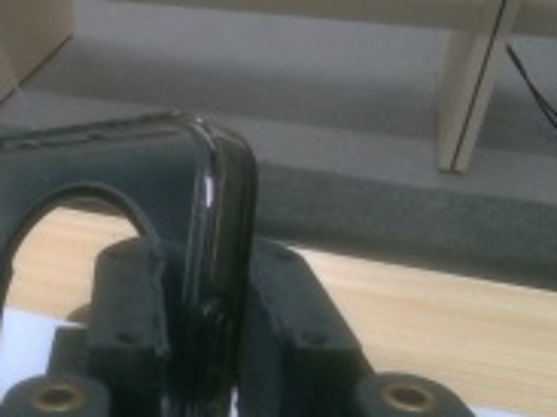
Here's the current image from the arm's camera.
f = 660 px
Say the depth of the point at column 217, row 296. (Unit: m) Approximately 0.100 meters
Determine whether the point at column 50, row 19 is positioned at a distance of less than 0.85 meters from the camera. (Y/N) N
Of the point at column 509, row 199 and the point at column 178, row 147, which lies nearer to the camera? The point at column 178, row 147
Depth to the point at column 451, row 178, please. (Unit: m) Approximately 1.643 meters
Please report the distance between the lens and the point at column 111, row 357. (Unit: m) Approximately 0.076 meters
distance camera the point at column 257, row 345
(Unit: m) Approximately 0.091 meters
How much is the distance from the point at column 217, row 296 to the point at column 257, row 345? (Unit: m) Approximately 0.013 meters
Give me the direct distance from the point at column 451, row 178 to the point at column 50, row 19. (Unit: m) Approximately 1.223 meters
